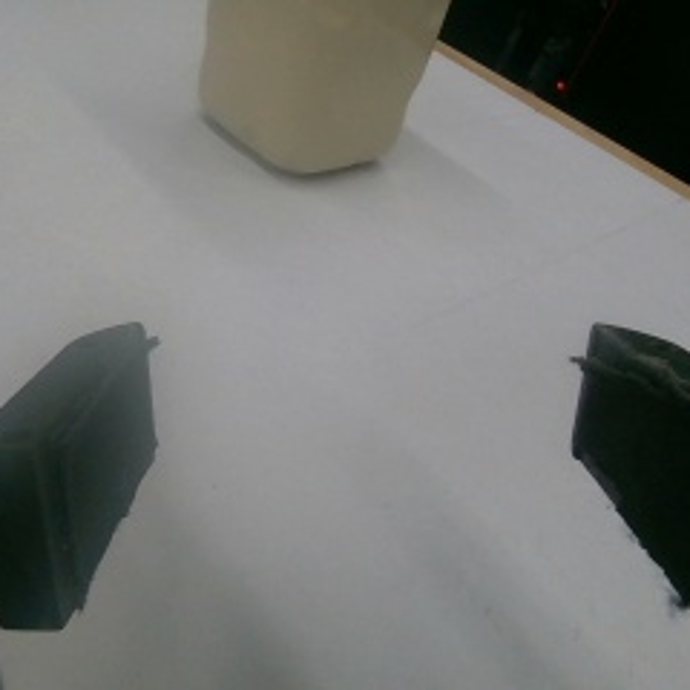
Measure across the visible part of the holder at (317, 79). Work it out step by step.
Real span ≈ 9.8 cm
Opposite edges: (199, 87), (415, 87)
Span in pixels = 415 - 199 = 216 px
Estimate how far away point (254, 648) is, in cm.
13.0
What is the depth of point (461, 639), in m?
0.143
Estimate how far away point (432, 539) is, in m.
0.161
